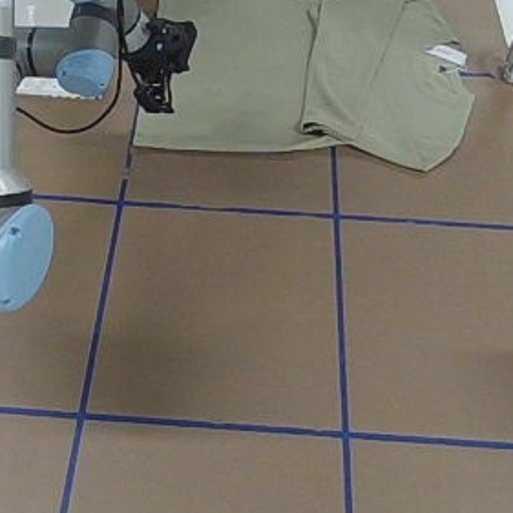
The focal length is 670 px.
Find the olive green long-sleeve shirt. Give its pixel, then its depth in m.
(380, 72), 1.453 m
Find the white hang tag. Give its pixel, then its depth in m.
(440, 50), 1.487 m
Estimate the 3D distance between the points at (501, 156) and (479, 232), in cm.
19.7
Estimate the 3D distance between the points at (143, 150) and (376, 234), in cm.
47.4
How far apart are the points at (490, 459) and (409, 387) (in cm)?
14.7
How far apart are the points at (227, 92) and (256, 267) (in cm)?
43.2
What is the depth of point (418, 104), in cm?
140.0
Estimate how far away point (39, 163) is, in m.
1.308
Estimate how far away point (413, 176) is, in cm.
129.1
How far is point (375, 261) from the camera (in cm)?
118.4
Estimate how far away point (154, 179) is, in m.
1.283
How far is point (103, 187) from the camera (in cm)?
127.2
